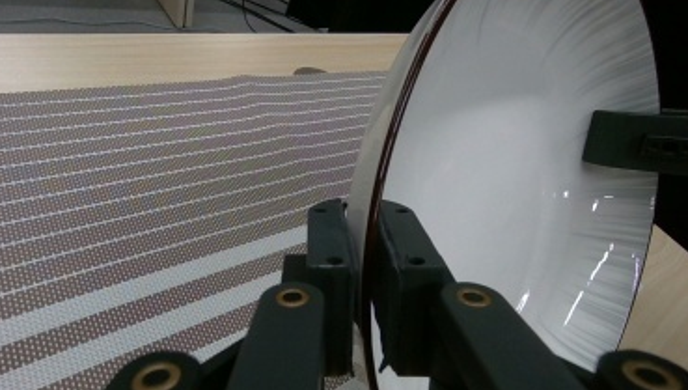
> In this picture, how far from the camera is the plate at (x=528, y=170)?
Looks like 18.3 cm.
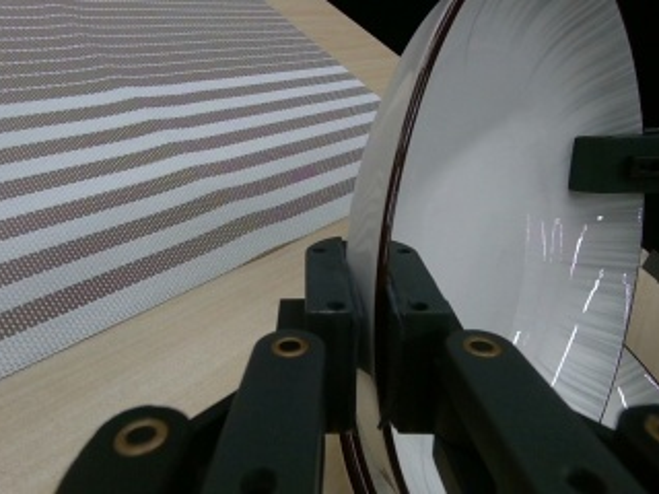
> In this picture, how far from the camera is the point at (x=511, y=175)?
Looks like 17.8 cm.
